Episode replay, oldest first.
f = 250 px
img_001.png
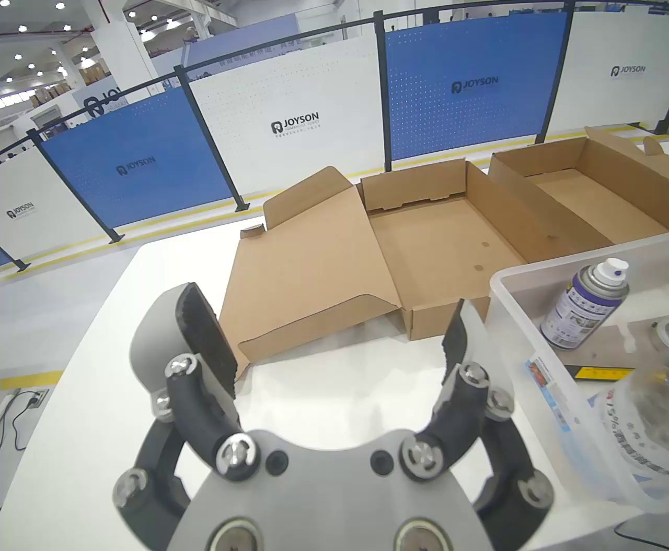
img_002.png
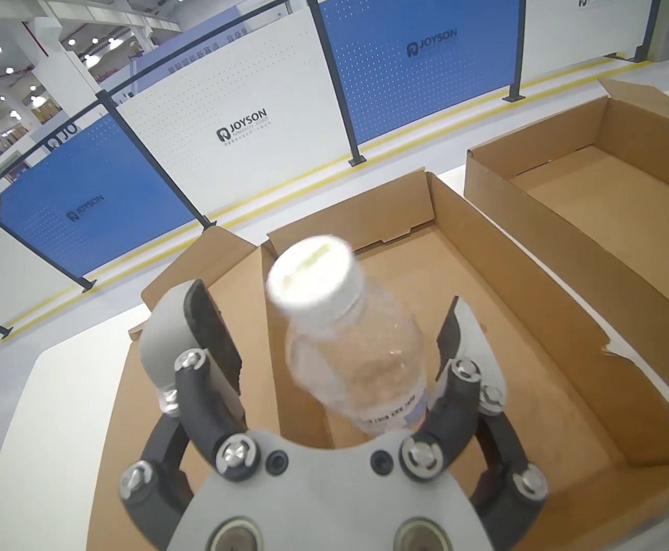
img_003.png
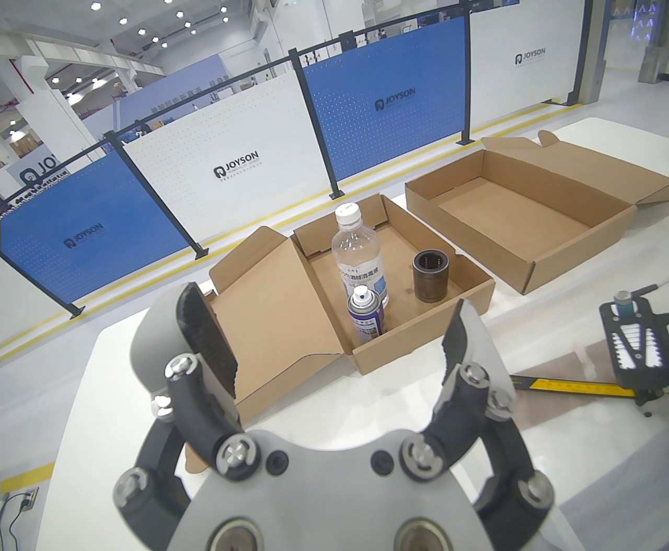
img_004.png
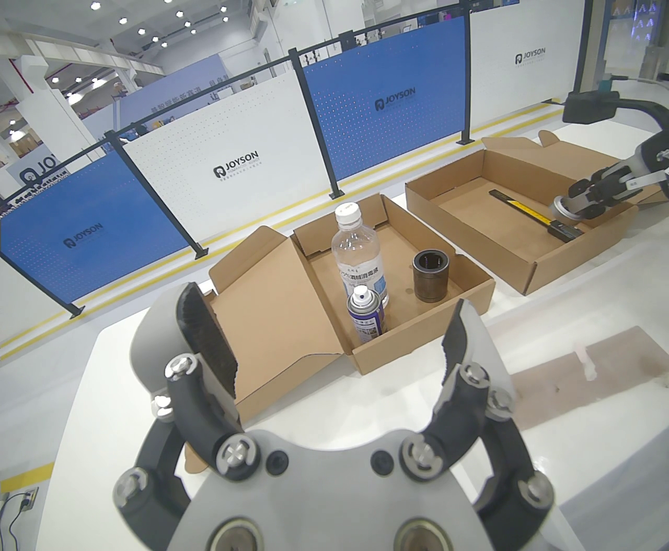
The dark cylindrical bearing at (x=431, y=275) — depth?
The range from the camera to the dark cylindrical bearing at (x=431, y=275) is 35.1 centimeters.
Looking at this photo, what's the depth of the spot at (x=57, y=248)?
The image puts the spot at (x=57, y=248) at a depth of 207.6 centimeters.
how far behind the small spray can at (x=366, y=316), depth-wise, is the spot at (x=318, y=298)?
The front-to-back separation from the small spray can at (x=366, y=316) back to the spot at (x=318, y=298) is 7.1 centimeters.
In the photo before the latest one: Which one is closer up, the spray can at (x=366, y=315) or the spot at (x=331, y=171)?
Of the two, the spray can at (x=366, y=315) and the spot at (x=331, y=171), the one nearest the camera is the spray can at (x=366, y=315).
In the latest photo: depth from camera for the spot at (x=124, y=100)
From the lens, the spot at (x=124, y=100) is about 232.2 centimeters away.
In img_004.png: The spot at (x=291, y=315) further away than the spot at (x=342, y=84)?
no
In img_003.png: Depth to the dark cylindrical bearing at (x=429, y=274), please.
The z-distance from the camera to the dark cylindrical bearing at (x=429, y=274) is 35.1 centimeters.
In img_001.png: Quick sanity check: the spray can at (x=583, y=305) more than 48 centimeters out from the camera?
no
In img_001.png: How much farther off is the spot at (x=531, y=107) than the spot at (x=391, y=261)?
The spot at (x=531, y=107) sits deeper in the scene than the spot at (x=391, y=261), by 158.7 centimeters.
